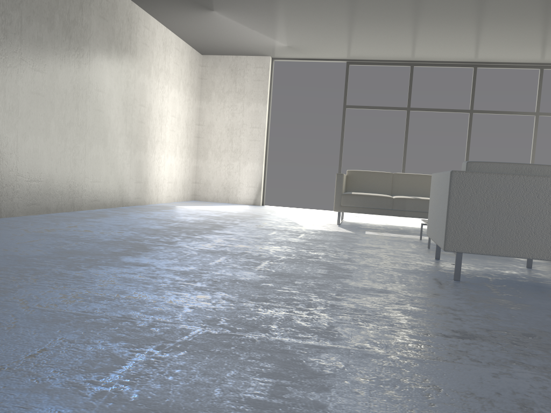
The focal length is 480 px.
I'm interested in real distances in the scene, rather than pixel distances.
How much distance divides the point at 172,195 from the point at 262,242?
4.11 meters

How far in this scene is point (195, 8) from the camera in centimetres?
588

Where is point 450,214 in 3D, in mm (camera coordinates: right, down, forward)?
(937, 45, 2561)

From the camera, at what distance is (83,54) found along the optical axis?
4.90 meters

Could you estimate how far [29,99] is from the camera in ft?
13.7

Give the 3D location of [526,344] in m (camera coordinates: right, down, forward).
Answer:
(0.82, 0.45, 1.57)

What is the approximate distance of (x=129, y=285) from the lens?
199 cm

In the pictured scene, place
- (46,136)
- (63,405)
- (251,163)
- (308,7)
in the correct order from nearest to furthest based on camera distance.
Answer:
1. (63,405)
2. (46,136)
3. (308,7)
4. (251,163)

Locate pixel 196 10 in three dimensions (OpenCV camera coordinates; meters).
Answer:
(-0.99, -2.44, 5.94)

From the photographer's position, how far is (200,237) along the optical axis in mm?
3627

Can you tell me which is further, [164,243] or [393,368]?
[164,243]

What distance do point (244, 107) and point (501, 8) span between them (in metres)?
4.16

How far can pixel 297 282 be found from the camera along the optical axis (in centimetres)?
228

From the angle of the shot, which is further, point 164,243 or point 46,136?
point 46,136

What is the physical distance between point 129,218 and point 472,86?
5.71m

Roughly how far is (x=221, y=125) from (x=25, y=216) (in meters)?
4.39

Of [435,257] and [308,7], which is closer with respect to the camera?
[435,257]

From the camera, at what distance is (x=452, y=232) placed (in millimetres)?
2561

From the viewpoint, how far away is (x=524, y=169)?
254 centimetres

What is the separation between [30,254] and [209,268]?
0.95m

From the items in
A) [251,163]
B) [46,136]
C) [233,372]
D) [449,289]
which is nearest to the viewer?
[233,372]

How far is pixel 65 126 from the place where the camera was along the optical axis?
471cm

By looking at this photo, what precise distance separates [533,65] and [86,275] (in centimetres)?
748
